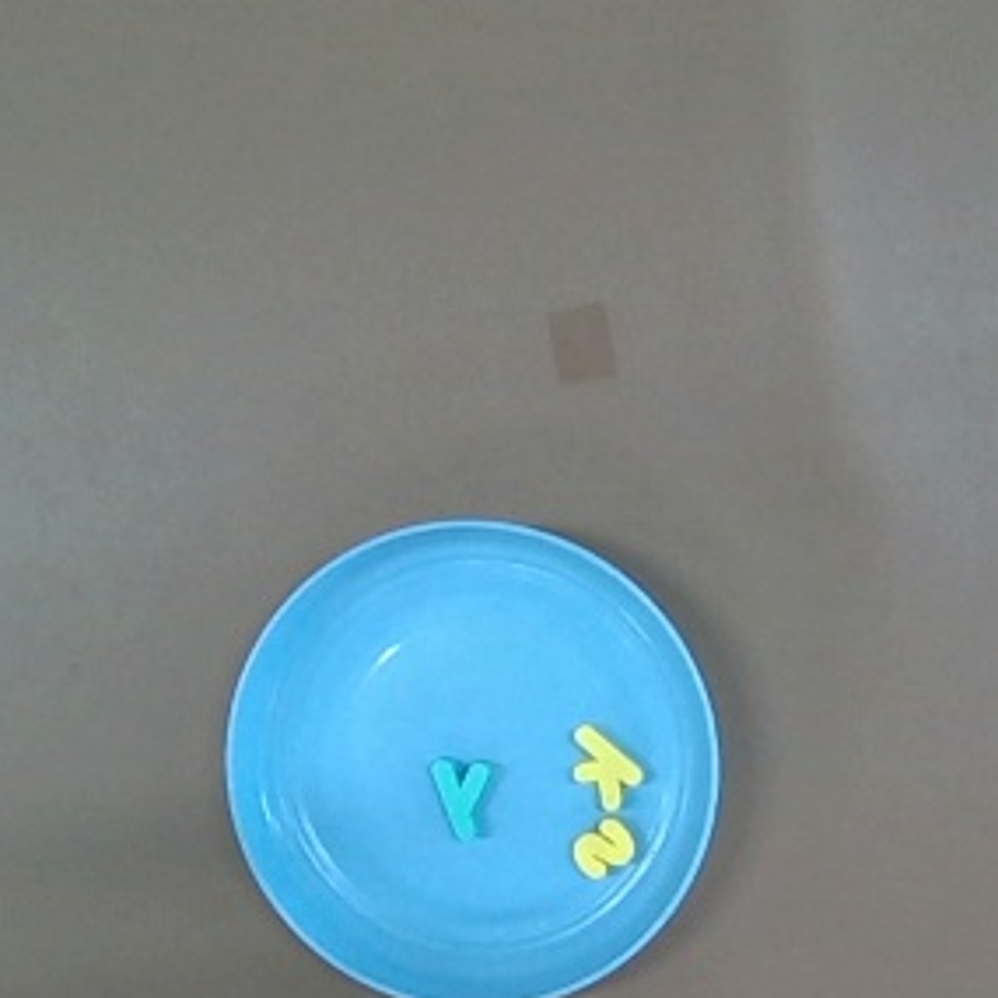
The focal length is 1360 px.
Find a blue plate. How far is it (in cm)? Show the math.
Position in the image: (460, 646)
Endpoints: (229, 766), (716, 766)
Size in the image = 716 - 229 = 487 px
True size ≈ 19.6 cm
Distance from the camera = focal length × true size / size in the image = 1360 × 19.6 / 487 = 54.7 cm
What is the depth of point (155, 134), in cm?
54.7
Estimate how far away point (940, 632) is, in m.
0.551
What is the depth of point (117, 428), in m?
0.559
